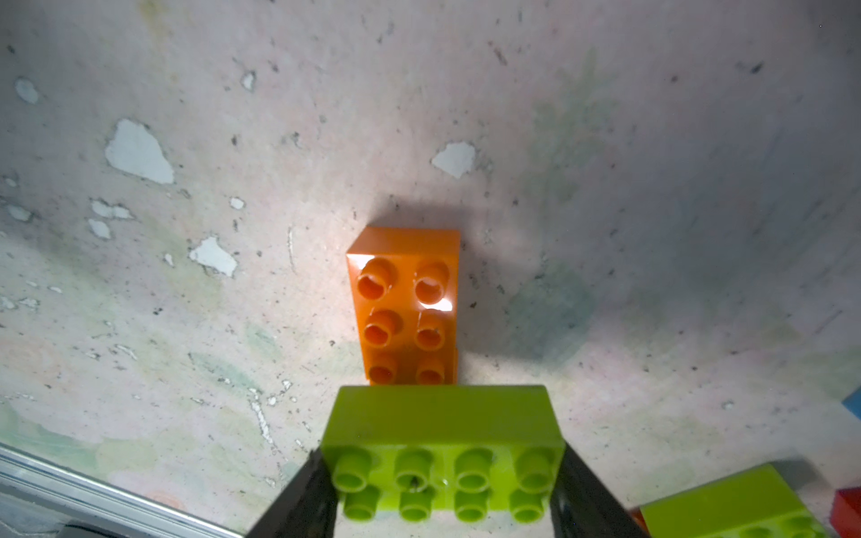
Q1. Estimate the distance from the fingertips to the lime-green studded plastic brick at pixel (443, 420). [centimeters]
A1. Roughly 2.6 cm.

